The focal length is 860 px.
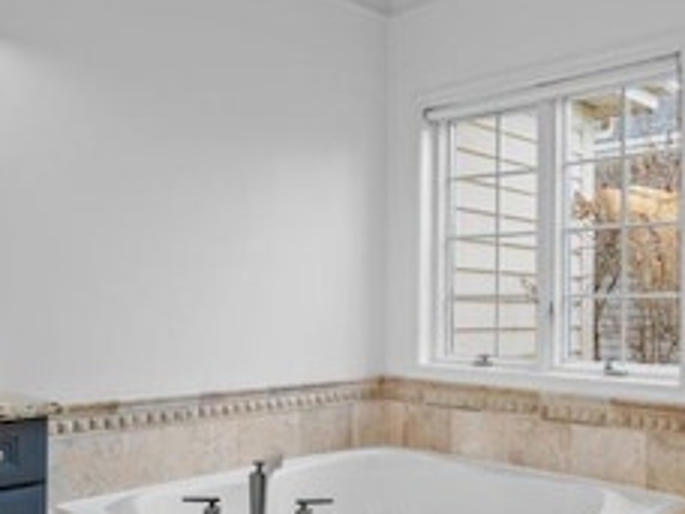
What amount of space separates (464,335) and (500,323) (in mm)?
198

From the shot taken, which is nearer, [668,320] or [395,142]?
[668,320]

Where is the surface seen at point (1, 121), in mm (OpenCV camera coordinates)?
(-1049, -423, 2896)

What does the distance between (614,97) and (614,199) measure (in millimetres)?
397

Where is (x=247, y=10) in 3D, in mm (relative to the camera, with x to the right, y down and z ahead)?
(-350, -975, 3523)

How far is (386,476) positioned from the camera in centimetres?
351

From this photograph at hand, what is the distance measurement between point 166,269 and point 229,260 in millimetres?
273

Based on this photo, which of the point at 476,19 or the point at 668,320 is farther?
the point at 476,19

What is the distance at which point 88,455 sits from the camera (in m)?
3.03

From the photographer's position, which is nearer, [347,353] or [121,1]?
[121,1]

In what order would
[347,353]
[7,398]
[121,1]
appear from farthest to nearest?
1. [347,353]
2. [121,1]
3. [7,398]

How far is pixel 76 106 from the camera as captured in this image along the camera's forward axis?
10.0ft

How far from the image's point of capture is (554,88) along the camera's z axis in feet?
11.1

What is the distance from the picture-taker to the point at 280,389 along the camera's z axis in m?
3.55

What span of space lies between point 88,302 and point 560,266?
1770mm

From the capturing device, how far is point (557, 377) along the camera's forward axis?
10.8ft

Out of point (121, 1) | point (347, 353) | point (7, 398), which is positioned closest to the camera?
point (7, 398)

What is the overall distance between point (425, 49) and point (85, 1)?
1435 mm

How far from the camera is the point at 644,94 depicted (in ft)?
10.4

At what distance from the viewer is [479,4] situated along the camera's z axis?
3.61 metres

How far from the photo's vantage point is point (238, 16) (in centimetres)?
350

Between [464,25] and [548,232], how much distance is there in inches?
38.2

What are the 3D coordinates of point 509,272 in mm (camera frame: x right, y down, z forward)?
(729, 66, 3613)
